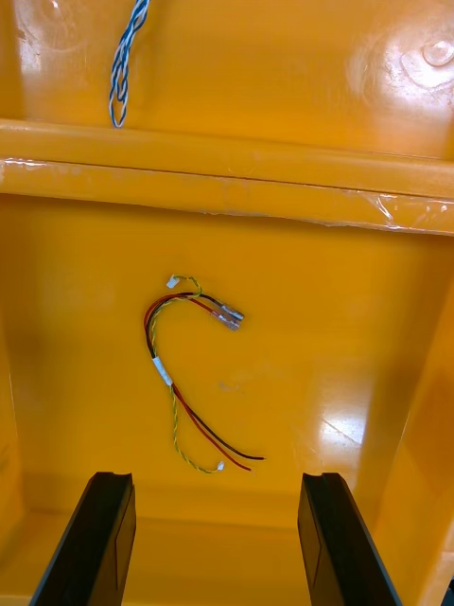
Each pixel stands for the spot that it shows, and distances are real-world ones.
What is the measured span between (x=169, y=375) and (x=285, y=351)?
3.30 inches

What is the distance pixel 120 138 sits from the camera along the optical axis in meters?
0.16

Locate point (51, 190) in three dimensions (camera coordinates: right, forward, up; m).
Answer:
(-0.074, 0.164, 0.049)

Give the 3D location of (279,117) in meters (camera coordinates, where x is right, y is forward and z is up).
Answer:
(0.034, 0.211, 0.105)

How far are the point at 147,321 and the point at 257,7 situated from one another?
0.19m

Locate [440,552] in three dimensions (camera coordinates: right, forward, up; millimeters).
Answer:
(143, 239, -162)

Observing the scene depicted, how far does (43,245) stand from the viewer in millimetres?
238

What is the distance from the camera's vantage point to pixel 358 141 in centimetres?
21.5

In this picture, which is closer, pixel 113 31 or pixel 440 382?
pixel 113 31

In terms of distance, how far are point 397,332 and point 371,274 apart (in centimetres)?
4.8

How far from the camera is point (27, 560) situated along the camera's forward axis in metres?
0.29

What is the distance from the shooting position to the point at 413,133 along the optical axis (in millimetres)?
213

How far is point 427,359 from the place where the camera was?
0.857ft

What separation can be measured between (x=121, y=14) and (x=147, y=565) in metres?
0.37

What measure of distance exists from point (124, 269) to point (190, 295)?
46 millimetres

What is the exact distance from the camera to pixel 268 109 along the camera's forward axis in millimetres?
210

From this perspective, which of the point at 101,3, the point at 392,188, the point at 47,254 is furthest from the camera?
the point at 47,254

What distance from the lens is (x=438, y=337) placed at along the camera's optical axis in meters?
0.25

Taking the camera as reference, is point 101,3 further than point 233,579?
No

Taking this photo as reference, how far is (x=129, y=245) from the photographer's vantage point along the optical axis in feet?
0.78

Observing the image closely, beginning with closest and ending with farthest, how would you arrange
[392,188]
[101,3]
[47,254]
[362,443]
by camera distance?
[392,188] → [101,3] → [47,254] → [362,443]

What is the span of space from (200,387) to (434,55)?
24.6cm

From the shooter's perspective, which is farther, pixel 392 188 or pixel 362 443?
pixel 362 443
